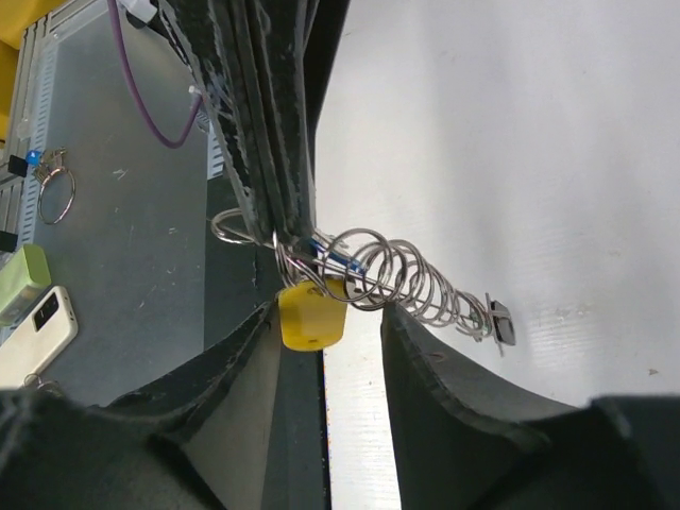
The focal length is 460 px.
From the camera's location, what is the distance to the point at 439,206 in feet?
1.23

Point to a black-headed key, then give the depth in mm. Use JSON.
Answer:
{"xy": [503, 323], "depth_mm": 331}

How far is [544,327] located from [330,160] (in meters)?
0.24

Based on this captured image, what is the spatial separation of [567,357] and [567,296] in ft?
0.14

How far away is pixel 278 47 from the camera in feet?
0.28

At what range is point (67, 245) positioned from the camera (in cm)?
61.1

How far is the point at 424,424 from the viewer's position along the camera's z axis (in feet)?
0.26

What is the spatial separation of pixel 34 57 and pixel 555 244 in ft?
2.92

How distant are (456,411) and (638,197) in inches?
12.38

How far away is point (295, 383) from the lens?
1.307 ft

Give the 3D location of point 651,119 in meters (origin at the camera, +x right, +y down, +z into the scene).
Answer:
(0.217, -0.094, 0.319)

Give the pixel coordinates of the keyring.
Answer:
[393,278]

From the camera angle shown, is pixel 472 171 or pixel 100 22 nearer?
pixel 472 171

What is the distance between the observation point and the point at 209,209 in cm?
49.8

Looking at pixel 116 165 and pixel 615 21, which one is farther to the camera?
pixel 116 165

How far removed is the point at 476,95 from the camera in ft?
1.26

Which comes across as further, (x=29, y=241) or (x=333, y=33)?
(x=29, y=241)

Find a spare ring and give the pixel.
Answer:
(55, 192)

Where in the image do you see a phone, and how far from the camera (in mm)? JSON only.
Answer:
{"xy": [33, 335], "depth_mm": 583}

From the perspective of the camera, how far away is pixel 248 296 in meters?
0.45

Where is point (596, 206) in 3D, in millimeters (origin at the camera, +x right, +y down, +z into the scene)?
(180, -34, 322)

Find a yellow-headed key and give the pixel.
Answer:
[310,318]
